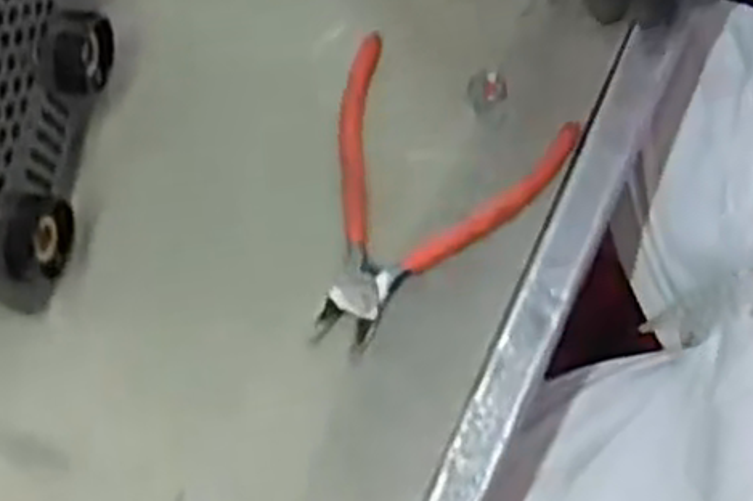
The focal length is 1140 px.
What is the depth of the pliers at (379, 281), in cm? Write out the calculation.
Edges: (312, 340), (580, 124)
Actual span across the line of sight ≈ 15.9 cm
Span in the image = √((580 - 312)² + (340 - 124)²) = 344 px
Depth = focal length · actual span / span in the image = 1140 · 15.9 / 344 = 52.7 cm
